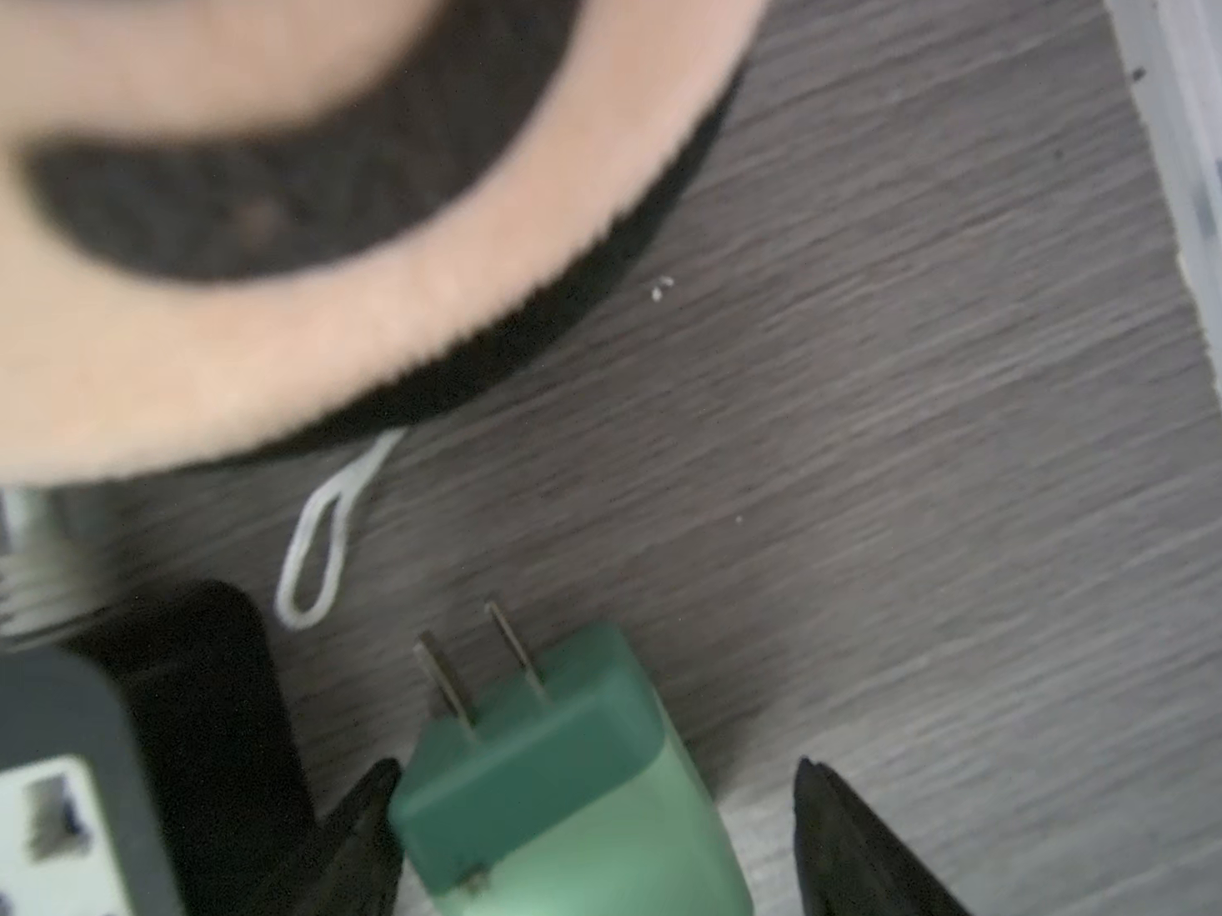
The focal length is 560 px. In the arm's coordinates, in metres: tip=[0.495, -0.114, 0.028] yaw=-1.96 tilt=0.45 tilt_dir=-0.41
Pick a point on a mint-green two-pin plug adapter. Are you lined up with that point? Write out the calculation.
Mint-green two-pin plug adapter: pixel (573, 788)
Going straight down, the gripper lands at: (612, 790)
Offset right in the picture ≈ -0.006 m
Offset up in the picture ≈ 0.008 m
Picture right, in the arm's axes = (cos(yaw), sin(yaw)) = (cos(-1.96), sin(-1.96)) = (-0.379, -0.925)
Picture up, in the arm's axes = (-sin(yaw), cos(yaw)) = (0.925, -0.379)
Move = offset right × picture right + offset up × picture up = -0.006 × (-0.379, -0.925) + 0.008 × (0.925, -0.379) = (0.010, 0.003) m
Target = tip + move = (0.495, -0.114) + (0.010, 0.003) = (0.505, -0.111) m
Length of the move = √(0.010² + 0.003²) = 0.010 m
Lined up (within 0.02 m)? 0.010 < 0.02, so yes
